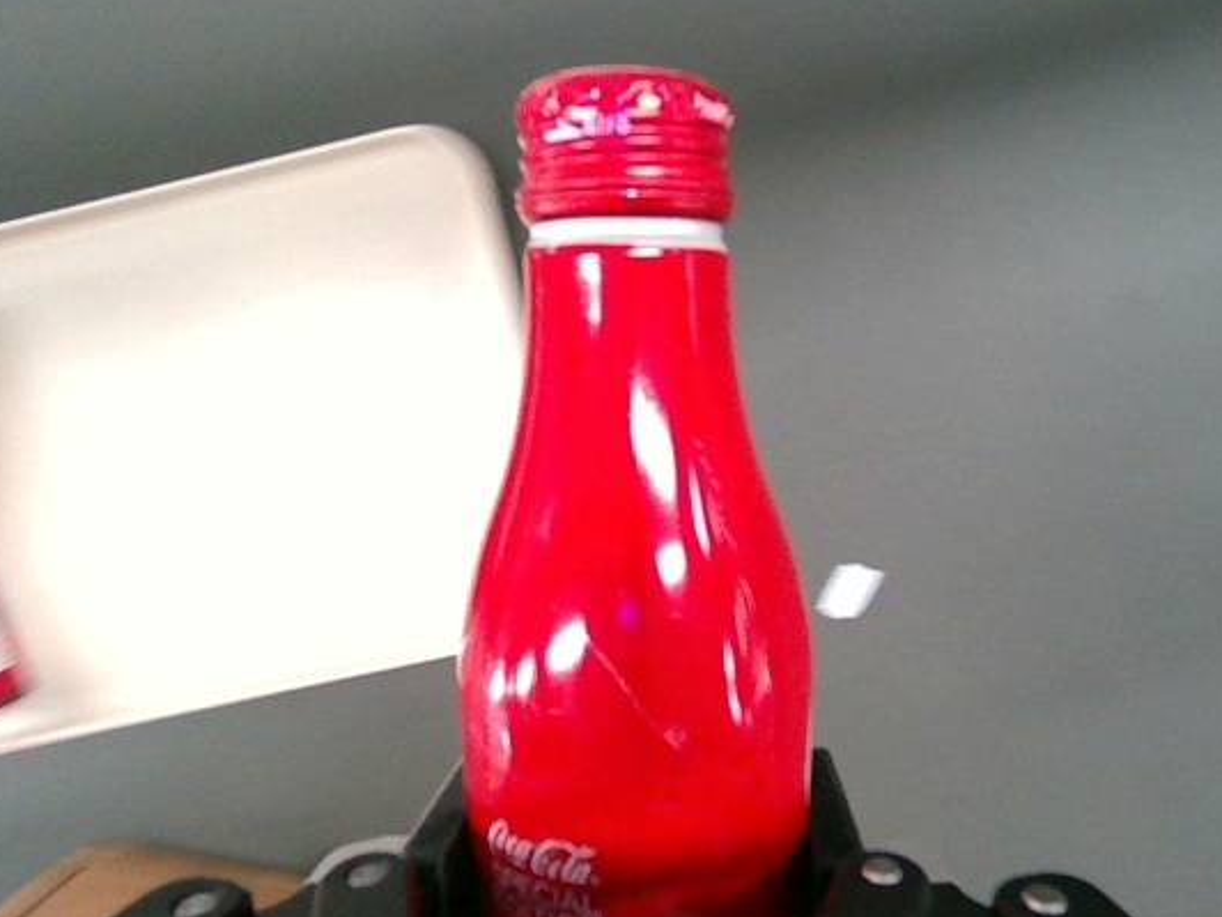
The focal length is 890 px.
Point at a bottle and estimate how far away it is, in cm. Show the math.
Position in the image: (632, 665)
Opposite edges: (483, 552), (789, 552)
Size in the image = 789 - 483 = 306 px
Physical size ≈ 4.1 cm
Depth = focal length * physical size / size in the image = 890 * 4.1 / 306 = 11.9 cm
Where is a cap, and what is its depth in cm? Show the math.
Position in the image: (619, 141)
Opposite edges: (520, 145), (725, 142)
Size in the image = sqrt((725 - 520)^2 + (145 - 142)^2) = 205 px
Physical size ≈ 2.7 cm
Depth = focal length * physical size / size in the image = 890 * 2.7 / 205 = 11.7 cm
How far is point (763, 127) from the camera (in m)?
0.441
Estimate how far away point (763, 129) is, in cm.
44.1
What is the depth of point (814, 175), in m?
0.444
